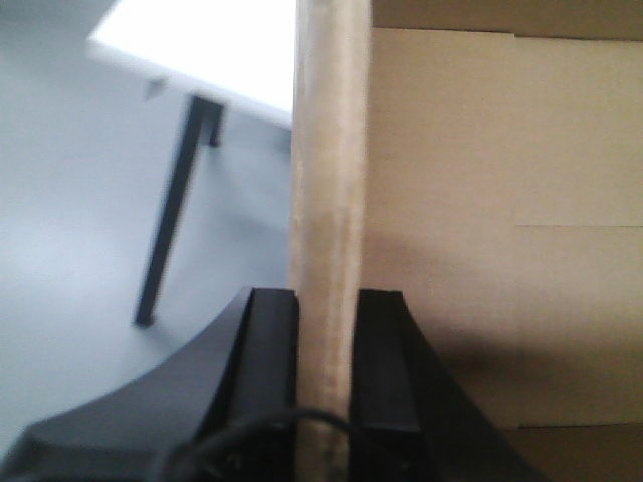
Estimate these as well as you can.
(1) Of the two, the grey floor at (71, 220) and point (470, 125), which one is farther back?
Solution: The grey floor at (71, 220) is more distant.
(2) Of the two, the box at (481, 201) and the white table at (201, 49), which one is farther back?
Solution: The white table is more distant.
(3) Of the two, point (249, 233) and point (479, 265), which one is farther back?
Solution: Point (249, 233) is more distant.
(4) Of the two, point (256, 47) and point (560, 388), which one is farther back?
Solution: Point (256, 47) is more distant.
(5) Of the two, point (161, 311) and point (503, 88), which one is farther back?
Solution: Point (161, 311) is more distant.
